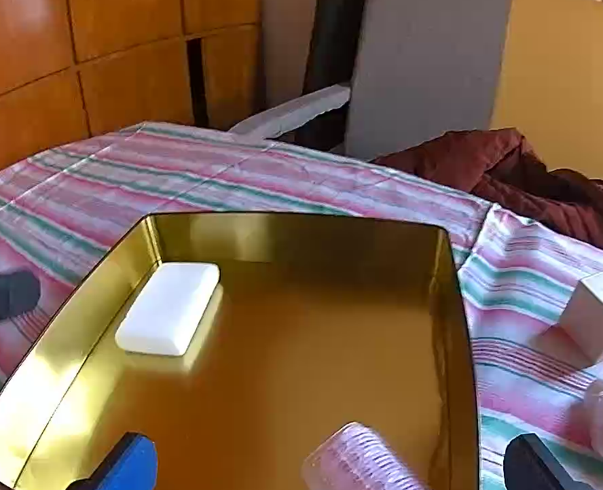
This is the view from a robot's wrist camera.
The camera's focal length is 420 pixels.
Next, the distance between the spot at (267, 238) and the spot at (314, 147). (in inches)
About 33.9 inches.
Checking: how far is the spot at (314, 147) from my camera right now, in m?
It's about 1.185 metres away.
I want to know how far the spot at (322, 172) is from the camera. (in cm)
Looks like 55.1 centimetres.
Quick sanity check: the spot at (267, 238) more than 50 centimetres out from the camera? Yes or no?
No
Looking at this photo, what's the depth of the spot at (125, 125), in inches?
Estimated at 41.7 inches.
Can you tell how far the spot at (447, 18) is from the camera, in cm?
I'd say 86.9 centimetres.
